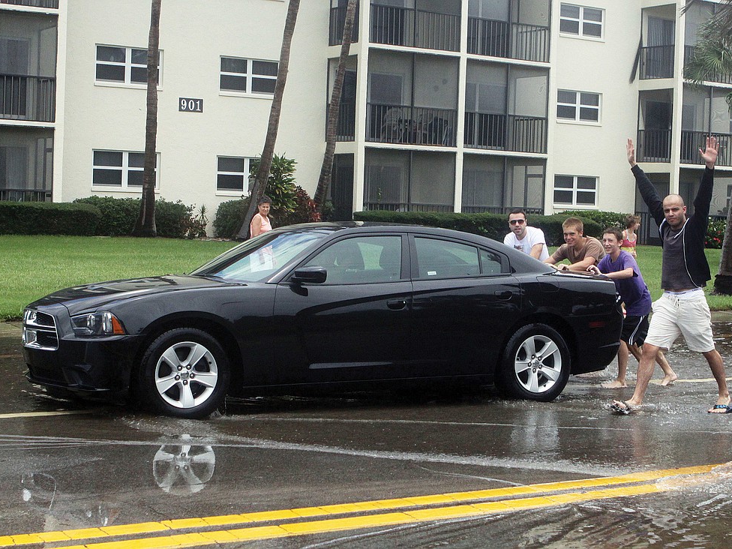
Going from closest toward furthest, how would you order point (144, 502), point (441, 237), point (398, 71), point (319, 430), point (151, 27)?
point (144, 502), point (319, 430), point (441, 237), point (151, 27), point (398, 71)

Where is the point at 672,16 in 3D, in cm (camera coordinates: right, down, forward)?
(1139, -961, 3965)

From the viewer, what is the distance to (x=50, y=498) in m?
5.48

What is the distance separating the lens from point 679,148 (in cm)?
3908

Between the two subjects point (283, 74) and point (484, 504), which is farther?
point (283, 74)

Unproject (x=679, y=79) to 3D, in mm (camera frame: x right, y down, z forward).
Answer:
(11359, -7087, 38679)

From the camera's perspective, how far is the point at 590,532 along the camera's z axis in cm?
515

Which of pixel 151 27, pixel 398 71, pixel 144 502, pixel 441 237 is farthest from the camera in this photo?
pixel 398 71

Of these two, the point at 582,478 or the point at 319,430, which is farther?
the point at 319,430

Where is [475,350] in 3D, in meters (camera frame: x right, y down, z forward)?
(0.90, 0.62, 8.74)

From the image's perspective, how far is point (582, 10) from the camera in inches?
1519

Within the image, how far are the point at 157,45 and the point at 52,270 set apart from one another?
11325mm

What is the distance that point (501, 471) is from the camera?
639 cm

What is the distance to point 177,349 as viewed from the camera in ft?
25.5

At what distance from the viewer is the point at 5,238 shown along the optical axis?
25.9 m

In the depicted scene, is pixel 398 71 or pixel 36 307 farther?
pixel 398 71

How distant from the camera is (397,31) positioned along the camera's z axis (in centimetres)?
3434

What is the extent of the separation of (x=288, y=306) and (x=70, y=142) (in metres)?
24.3

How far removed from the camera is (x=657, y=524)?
531cm

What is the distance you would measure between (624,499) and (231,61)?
28.7m

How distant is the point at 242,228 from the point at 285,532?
2512cm

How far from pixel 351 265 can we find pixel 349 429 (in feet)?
4.76

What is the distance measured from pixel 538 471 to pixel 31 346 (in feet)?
12.6
